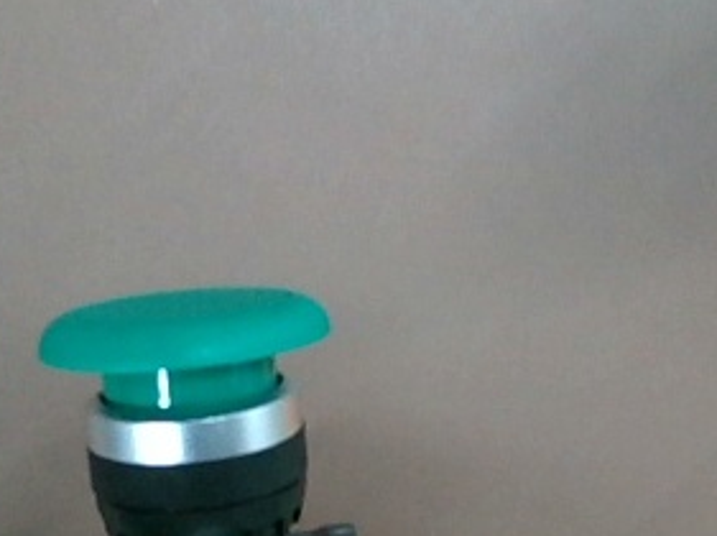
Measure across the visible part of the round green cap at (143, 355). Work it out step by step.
Physical size ≈ 3.3 cm
Edge pixels: (42, 360), (292, 350)
Size in pixels = √((292 - 42)² + (360 - 350)²) = 250 px
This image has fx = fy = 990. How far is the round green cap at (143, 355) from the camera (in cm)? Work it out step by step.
Depth = focal length × physical size / size in pixels = 990 × 3.3 / 250 = 13.1 cm
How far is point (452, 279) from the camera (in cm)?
34.0
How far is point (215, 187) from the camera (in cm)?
33.1
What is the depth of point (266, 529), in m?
0.129
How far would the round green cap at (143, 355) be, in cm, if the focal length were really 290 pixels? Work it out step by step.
Depth = focal length × physical size / size in pixels = 290 × 3.3 / 250 = 3.8 cm
